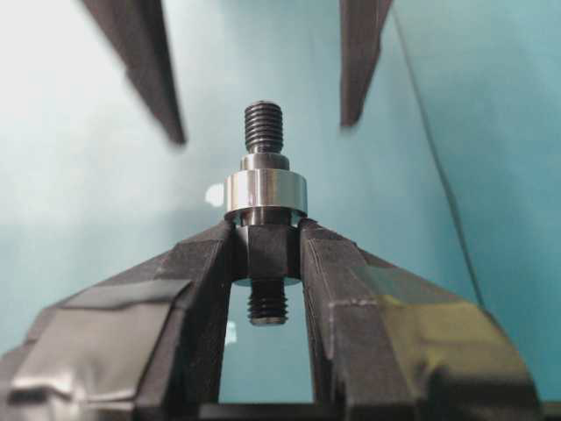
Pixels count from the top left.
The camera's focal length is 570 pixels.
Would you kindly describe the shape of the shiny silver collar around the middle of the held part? It is a short, round cylinder.
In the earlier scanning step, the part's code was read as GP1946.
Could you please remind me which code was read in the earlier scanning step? GP1946
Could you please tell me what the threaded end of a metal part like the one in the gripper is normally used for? Screwing into another part
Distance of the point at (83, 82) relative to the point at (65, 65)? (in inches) roughly 1.0 in
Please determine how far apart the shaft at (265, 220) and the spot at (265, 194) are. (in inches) roughly 0.3 in
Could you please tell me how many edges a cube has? Twelve edges
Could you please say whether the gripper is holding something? Yes, the gripper is holding a metal part.
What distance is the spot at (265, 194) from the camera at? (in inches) roughly 6.2 in
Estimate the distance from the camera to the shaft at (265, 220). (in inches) roughly 6.1 in
